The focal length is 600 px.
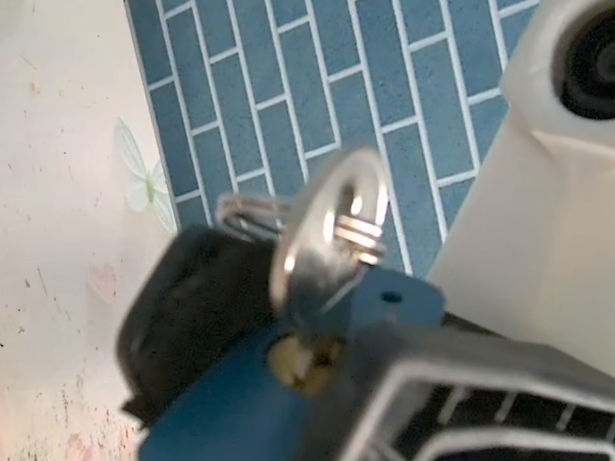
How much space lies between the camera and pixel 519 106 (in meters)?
0.12

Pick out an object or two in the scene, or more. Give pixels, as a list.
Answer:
- key (331, 227)

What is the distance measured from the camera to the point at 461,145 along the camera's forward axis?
61.6 centimetres

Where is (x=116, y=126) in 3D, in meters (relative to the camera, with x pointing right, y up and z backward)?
(-0.179, 0.086, -0.545)

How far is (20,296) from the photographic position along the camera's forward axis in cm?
37.5

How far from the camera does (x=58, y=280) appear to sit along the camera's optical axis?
41.3 cm

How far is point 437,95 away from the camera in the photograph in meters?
0.62

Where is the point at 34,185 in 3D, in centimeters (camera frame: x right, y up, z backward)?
(-19.8, 2.8, -41.5)

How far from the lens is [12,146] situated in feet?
1.32

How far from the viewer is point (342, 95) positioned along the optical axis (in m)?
0.64

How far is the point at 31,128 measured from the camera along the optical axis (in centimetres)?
42.6

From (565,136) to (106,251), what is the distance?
42.6 cm
